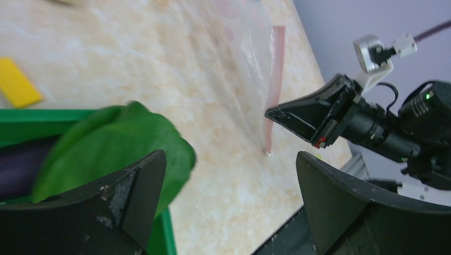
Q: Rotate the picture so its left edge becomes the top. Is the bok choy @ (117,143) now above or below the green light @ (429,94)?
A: above
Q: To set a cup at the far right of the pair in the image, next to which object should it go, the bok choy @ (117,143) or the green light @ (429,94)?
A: the green light
